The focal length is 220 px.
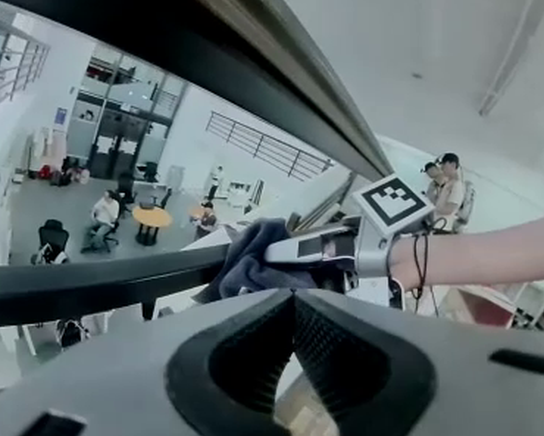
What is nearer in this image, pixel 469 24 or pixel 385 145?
pixel 469 24

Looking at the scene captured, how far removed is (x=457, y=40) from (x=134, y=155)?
1013.6 cm

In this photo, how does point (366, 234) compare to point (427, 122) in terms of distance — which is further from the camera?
point (427, 122)

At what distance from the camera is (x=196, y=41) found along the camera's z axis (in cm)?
11.0

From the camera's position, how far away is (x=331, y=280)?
26.4cm

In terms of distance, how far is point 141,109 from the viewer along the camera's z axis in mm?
7099

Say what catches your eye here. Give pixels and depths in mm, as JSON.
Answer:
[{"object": "cloth", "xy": [247, 258], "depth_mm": 271}]

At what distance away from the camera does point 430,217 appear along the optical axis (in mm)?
220

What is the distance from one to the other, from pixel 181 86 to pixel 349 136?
382.36 inches

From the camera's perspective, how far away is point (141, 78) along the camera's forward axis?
6.49m

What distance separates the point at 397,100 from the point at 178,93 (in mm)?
7981

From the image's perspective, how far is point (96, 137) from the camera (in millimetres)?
6393

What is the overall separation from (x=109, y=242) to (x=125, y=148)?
420.8 centimetres

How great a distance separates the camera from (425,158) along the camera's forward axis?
4537mm

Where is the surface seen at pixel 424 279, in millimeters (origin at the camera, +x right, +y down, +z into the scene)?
(161, 72, 210)

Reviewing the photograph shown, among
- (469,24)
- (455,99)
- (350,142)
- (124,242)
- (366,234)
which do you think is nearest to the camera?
(366,234)

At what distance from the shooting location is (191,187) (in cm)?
977.4

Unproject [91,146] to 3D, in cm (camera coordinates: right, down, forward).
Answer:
(-635.8, -221.4, 641.8)
